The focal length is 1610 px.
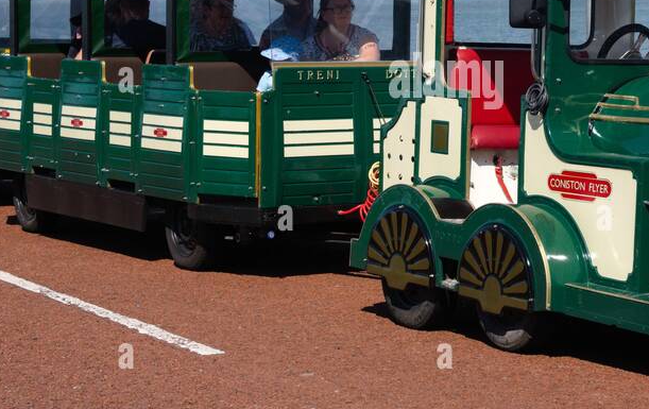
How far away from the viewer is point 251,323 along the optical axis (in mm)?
9878

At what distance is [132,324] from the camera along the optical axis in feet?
32.4

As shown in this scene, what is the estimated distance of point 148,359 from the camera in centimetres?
886

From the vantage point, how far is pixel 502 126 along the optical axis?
949 centimetres

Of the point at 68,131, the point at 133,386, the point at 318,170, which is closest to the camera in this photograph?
the point at 133,386

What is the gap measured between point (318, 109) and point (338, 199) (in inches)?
25.8

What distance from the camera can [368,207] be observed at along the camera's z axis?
11.1m

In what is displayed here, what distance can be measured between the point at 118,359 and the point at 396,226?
72.6 inches

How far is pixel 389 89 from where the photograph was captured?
451 inches

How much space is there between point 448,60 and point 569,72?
986 mm

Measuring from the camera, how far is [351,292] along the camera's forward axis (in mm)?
10916

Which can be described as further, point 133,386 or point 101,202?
point 101,202

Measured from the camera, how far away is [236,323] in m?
9.89

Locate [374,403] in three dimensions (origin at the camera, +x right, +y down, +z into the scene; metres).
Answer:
(0.24, 0.95, 7.75)

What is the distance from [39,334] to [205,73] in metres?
2.92

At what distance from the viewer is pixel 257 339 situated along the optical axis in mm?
9375

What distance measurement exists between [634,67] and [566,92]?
485mm

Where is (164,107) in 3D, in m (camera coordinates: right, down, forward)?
(-1.19, -0.72, 12.02)

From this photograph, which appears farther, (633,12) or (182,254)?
(182,254)

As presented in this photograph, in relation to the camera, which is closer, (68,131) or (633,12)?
(633,12)

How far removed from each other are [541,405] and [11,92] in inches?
318

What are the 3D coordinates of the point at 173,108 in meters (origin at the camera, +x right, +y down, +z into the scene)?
(-1.10, -0.70, 11.88)

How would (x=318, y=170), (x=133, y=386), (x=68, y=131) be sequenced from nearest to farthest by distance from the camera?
1. (x=133, y=386)
2. (x=318, y=170)
3. (x=68, y=131)
